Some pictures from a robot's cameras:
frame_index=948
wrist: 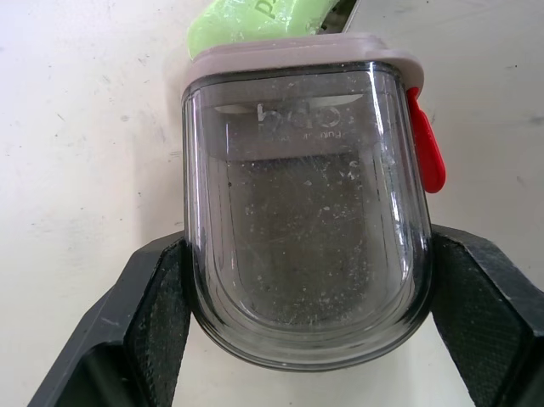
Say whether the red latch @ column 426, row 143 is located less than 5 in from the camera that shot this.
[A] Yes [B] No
A

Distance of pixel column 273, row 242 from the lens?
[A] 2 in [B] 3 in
B

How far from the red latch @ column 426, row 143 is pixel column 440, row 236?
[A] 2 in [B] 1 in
B

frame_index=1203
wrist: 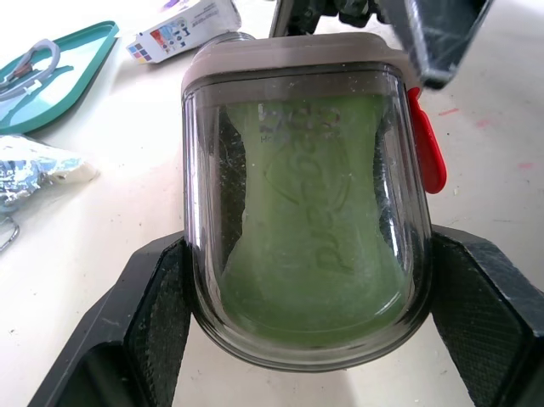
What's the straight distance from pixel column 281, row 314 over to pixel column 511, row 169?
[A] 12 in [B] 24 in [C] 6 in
C

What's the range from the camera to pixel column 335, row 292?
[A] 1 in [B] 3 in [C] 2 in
B

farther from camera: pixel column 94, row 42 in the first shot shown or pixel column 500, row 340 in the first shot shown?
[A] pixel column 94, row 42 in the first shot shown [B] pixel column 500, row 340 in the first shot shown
A

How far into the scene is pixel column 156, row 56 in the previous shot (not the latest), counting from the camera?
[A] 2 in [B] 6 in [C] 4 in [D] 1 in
B

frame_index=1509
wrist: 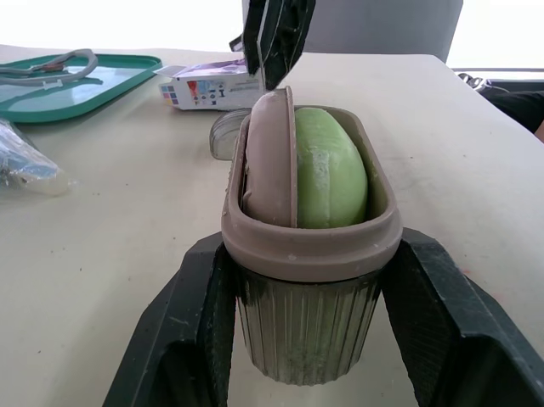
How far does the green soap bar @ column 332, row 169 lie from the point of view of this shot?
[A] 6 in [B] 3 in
B

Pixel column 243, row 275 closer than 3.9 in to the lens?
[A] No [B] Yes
B

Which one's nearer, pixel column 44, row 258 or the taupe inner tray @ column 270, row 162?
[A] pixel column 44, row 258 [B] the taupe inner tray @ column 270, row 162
B

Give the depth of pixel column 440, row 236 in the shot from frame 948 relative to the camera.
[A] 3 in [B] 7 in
A

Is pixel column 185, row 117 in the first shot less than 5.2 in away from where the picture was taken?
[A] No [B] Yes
B

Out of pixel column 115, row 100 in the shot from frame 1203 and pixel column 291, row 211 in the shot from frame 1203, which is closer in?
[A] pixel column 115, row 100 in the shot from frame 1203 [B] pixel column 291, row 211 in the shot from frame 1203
B

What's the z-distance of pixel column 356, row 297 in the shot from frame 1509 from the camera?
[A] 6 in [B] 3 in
B

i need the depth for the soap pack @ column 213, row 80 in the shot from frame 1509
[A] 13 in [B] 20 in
A

